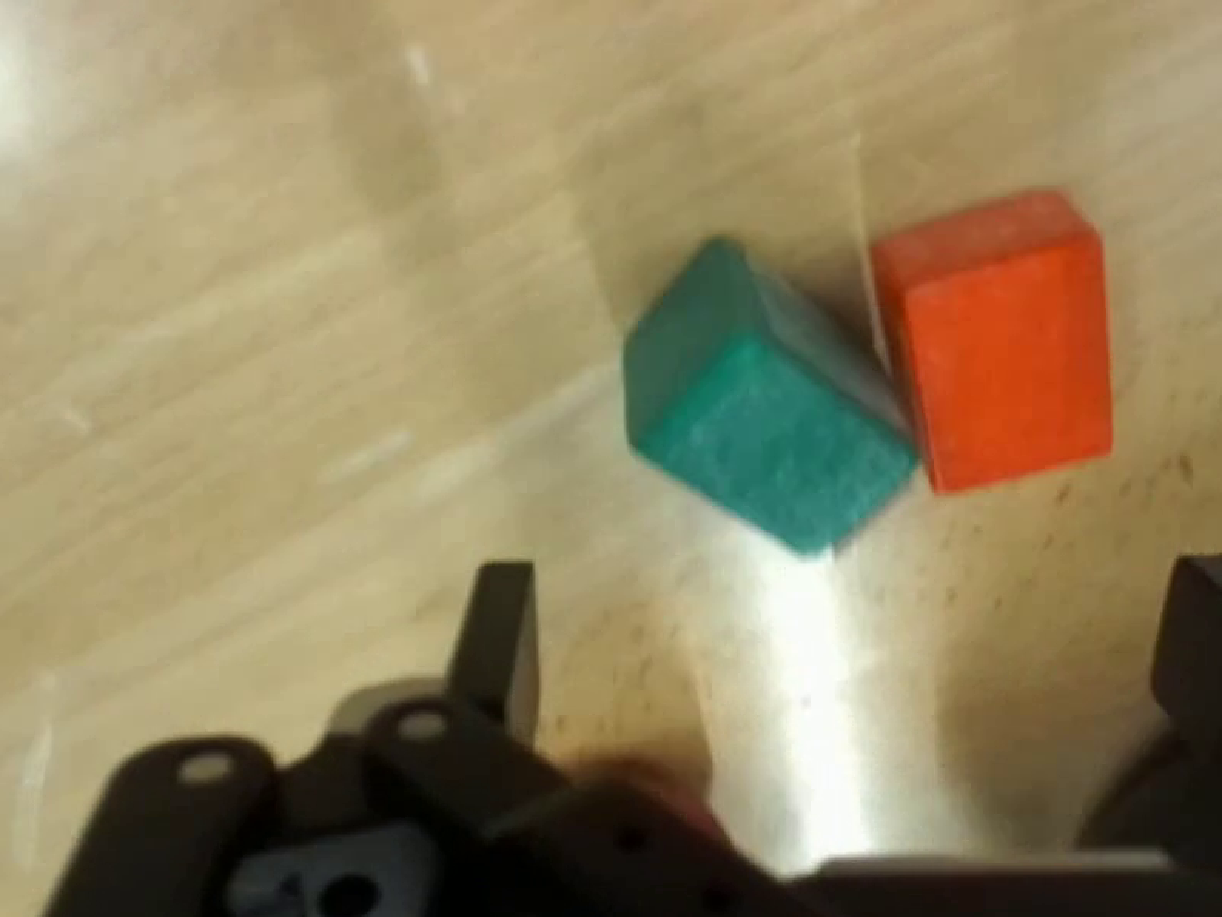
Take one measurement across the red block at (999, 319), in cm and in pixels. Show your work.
Real size ≈ 3.9 cm
Opposite edges: (970, 209), (1040, 471)
Apparent size = √((1040 − 970)² + (471 − 209)²) = 271 px
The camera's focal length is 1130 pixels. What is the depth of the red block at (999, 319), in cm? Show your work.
Depth = focal length × real size / apparent size = 1130 × 3.9 / 271 = 16.3 cm
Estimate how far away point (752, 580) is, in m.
0.206
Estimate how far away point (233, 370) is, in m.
0.173
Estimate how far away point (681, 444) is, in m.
0.146
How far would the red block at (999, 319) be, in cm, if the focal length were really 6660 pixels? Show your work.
Depth = focal length × real size / apparent size = 6660 × 3.9 / 271 = 95.8 cm
